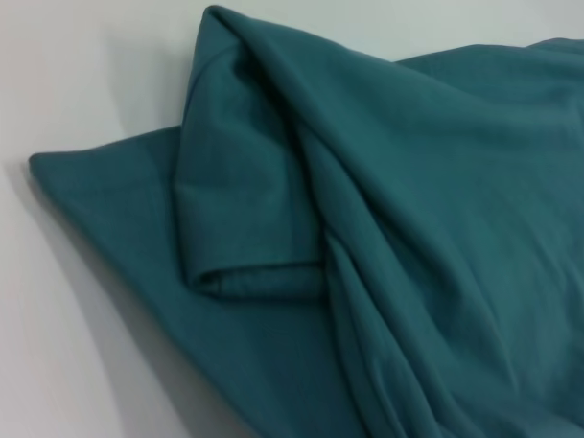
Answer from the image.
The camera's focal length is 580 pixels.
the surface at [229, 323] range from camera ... 25.3 centimeters
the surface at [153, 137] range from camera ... 27.8 centimeters
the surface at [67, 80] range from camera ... 27.2 centimeters
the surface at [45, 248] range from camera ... 23.4 centimeters
